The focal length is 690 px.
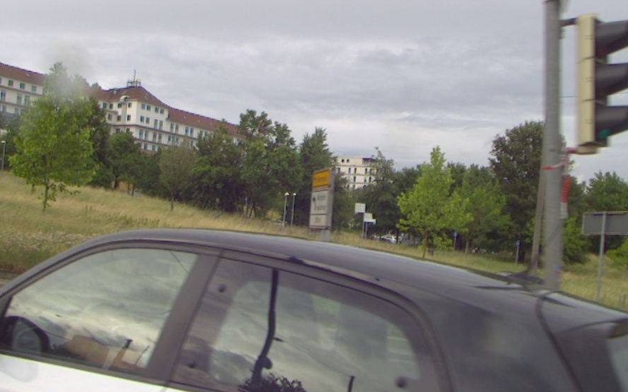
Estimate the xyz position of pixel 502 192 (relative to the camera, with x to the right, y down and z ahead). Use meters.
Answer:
(16.90, -0.23, 63.65)

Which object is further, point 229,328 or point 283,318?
point 229,328

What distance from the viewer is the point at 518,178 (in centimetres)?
7315

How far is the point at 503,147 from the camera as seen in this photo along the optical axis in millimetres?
73973

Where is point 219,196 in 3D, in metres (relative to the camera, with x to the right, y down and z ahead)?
(-10.21, 0.05, 75.05)

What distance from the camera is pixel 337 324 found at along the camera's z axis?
7.31 ft

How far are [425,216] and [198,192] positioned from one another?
3850 cm

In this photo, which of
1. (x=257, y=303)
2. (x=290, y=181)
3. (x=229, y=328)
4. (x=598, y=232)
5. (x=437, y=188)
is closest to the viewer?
(x=257, y=303)

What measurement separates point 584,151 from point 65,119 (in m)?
33.9

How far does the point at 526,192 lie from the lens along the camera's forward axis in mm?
71291

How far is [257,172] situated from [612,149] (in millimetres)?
67178

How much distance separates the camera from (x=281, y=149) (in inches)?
2849

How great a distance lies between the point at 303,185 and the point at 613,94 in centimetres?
7194

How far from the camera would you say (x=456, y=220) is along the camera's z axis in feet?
129

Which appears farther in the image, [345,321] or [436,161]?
[436,161]

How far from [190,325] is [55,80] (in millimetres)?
34302

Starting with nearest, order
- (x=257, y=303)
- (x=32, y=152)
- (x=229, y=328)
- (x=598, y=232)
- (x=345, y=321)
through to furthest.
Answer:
(x=257, y=303)
(x=345, y=321)
(x=229, y=328)
(x=598, y=232)
(x=32, y=152)

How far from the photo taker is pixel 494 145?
2951 inches

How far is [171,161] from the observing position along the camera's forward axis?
55.0 metres

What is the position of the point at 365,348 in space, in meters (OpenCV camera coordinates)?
(0.23, 0.66, 3.08)

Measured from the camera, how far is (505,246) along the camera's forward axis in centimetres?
7147

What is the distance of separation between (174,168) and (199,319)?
53.1m

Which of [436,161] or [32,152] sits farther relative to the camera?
[436,161]
